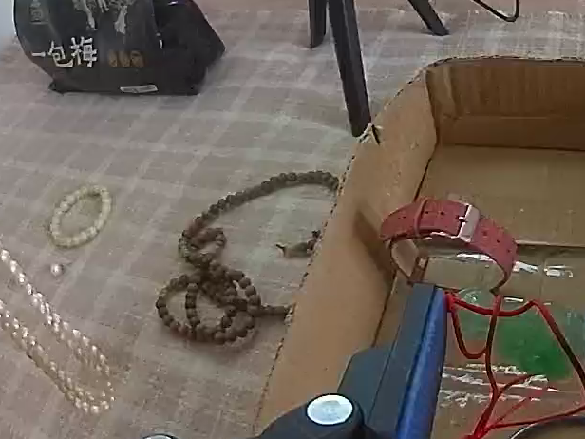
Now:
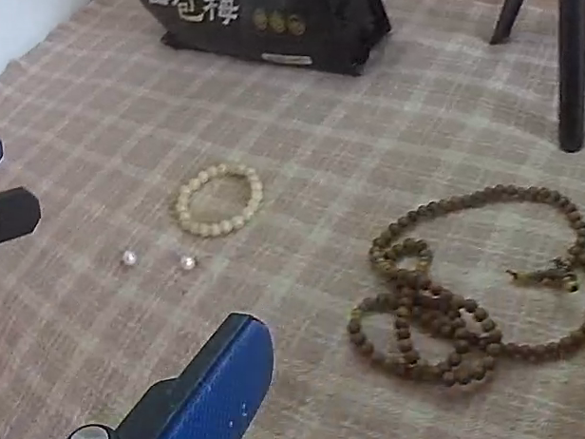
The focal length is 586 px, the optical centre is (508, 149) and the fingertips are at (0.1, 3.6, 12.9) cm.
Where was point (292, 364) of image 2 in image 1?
[120, 338]
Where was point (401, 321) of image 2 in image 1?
[189, 295]
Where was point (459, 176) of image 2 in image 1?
[256, 170]
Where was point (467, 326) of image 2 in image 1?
[236, 294]
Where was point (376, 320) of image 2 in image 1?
[175, 296]
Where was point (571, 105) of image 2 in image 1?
[352, 94]
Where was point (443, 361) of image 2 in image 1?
[217, 324]
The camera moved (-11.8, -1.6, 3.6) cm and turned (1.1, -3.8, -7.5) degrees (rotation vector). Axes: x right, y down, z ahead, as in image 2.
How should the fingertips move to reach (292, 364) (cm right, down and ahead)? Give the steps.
Same point in image 1: (120, 338)
Lens distortion: too large to triangulate
Depth ≈ 24.9 cm
Right of the camera ≈ -10.2 cm
Down from the camera ≈ 10.1 cm
From the fingertips = (right, down, depth) - fingertips = (-10.2, 10.1, 24.9) - (0.1, 3.6, 12.9) = (-10.3, 6.5, 12.0) cm
Between the fingers? no
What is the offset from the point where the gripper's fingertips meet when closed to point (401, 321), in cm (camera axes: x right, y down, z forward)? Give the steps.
Same point in image 1: (189, 295)
Lens distortion: too large to triangulate
Depth ≈ 25.7 cm
Right of the camera ≈ -4.9 cm
Down from the camera ≈ 7.9 cm
From the fingertips = (right, down, depth) - fingertips = (-4.9, 7.9, 25.7) - (0.1, 3.6, 12.9) = (-5.0, 4.3, 12.8) cm
Between the fingers? no
